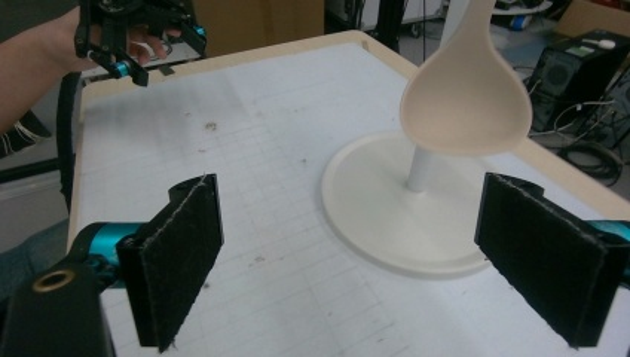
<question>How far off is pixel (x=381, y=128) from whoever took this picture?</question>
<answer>454 millimetres.</answer>
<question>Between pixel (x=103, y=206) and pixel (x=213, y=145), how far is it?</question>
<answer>147 millimetres.</answer>
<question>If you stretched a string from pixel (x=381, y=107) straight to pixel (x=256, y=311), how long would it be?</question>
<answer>347 millimetres.</answer>
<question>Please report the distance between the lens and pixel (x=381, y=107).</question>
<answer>494 millimetres.</answer>
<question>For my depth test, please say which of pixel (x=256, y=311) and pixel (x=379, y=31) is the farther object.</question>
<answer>Pixel (x=379, y=31).</answer>
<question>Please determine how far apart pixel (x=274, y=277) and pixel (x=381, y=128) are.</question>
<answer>261 millimetres.</answer>
